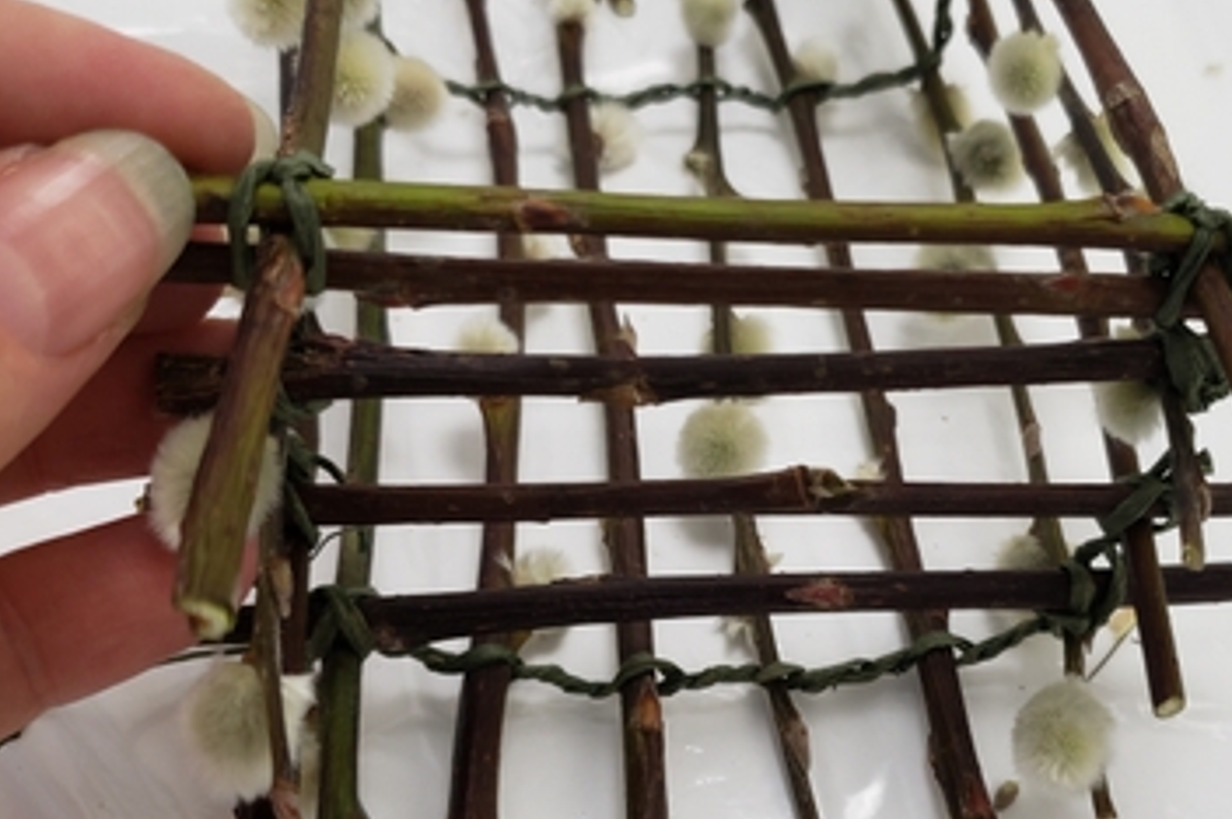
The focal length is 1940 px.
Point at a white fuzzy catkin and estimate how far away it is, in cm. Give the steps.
Pixel: (243, 726)
Edges: (222, 792), (253, 666)
Size in pixels = sqrt((253 - 222)^2 + (792 - 666)^2) = 130 px
Physical size: about 1.3 cm
Depth = focal length * physical size / size in pixels = 1940 * 1.3 / 130 = 19.4 cm
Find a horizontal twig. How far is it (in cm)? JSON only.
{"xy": [768, 285], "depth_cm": 18.5}
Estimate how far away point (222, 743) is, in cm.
19.6
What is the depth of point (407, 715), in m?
0.230
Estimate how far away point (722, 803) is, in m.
0.229
